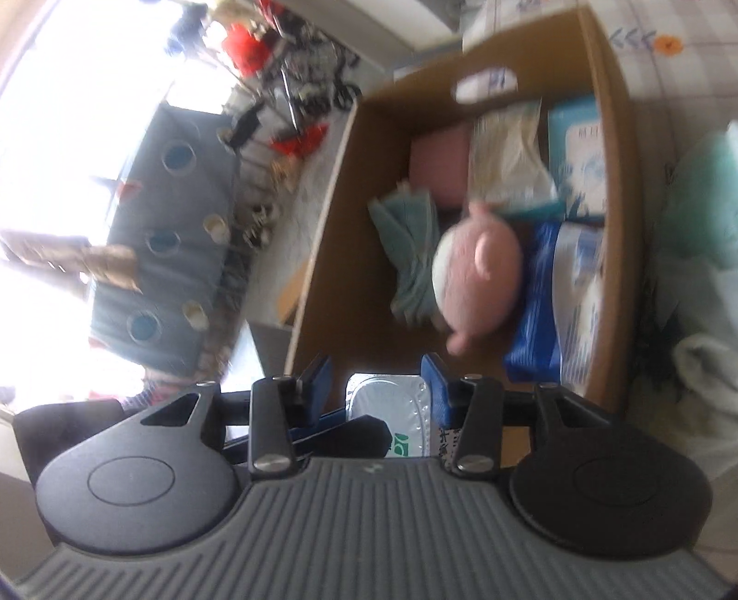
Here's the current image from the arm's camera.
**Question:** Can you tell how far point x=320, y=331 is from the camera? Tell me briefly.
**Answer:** 0.394m or so.

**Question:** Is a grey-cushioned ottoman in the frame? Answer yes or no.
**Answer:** No.

